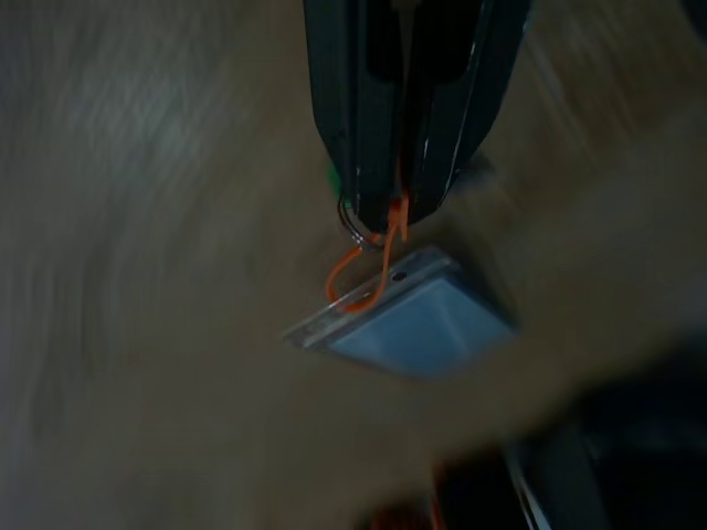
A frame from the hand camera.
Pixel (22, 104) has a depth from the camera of 10.9 cm.
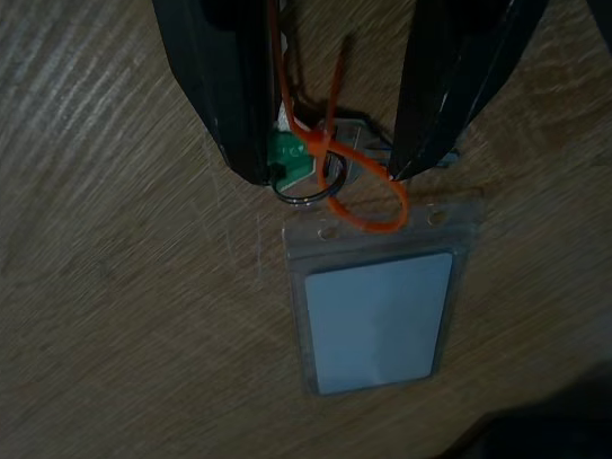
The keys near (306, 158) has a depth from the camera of 12.4 cm.
